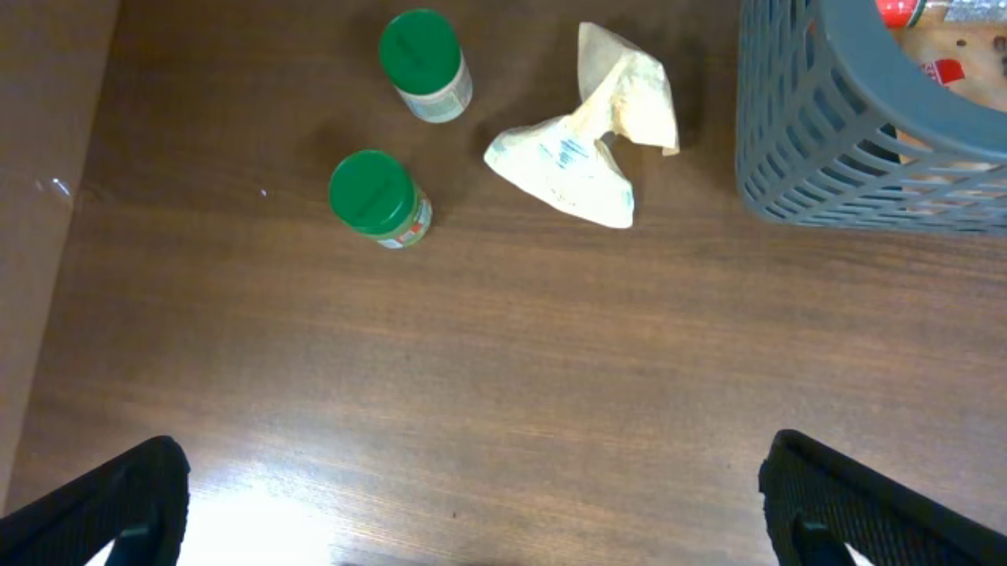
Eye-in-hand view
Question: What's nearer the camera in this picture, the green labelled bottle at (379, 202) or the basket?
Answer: the basket

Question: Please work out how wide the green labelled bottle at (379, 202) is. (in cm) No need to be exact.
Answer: around 6 centimetres

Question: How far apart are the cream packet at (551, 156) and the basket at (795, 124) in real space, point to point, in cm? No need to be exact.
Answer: around 19 centimetres

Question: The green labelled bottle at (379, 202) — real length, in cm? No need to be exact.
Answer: around 9 centimetres

